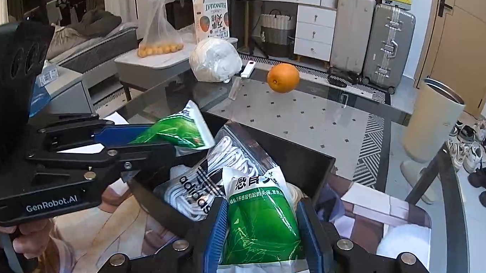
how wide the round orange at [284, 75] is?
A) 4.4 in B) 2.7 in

B)

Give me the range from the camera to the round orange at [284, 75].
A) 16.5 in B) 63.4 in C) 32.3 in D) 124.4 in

A)

